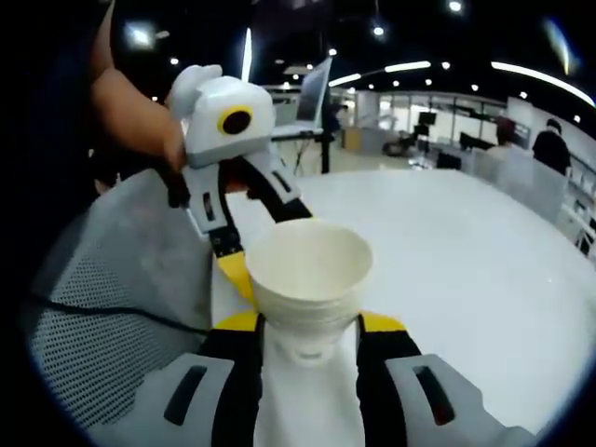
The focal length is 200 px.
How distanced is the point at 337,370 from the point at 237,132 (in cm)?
21.2

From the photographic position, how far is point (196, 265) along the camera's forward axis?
24.8 cm

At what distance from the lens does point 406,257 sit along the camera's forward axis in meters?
0.270

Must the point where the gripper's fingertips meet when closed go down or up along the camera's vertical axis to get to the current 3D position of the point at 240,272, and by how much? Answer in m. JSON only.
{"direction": "up", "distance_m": 0.024}

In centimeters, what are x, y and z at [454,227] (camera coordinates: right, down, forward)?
(32.0, 0.2, 34.2)

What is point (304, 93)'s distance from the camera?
0.674 meters

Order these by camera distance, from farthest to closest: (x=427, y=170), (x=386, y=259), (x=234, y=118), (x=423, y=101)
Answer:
(x=423, y=101)
(x=427, y=170)
(x=386, y=259)
(x=234, y=118)

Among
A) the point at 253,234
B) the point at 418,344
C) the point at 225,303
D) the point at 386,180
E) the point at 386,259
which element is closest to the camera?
the point at 418,344

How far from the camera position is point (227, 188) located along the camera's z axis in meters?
0.185

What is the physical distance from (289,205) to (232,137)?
7.4 cm

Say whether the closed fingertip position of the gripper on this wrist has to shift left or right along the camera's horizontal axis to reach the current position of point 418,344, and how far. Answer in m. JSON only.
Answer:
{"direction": "right", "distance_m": 0.101}

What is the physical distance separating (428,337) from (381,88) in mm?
6558

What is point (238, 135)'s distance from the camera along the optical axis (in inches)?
5.29

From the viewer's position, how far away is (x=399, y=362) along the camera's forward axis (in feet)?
0.195

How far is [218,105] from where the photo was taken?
4.13 inches

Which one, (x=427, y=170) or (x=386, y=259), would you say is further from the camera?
(x=427, y=170)

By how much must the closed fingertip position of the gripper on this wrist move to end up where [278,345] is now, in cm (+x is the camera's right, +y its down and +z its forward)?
(-3.8, 5.7, 3.5)

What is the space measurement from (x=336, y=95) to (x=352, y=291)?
6.285 m

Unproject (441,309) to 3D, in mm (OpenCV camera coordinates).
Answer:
(161, 99, 181)

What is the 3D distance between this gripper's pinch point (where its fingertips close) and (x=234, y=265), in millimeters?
69

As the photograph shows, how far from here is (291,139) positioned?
551 millimetres

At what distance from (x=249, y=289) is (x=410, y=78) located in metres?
6.374

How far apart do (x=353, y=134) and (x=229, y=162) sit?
5453mm

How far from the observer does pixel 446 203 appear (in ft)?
1.501

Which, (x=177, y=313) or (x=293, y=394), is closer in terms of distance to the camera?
(x=293, y=394)

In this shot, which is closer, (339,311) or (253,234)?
(339,311)

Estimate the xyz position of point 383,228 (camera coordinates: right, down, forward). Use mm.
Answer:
(138, 3, 342)
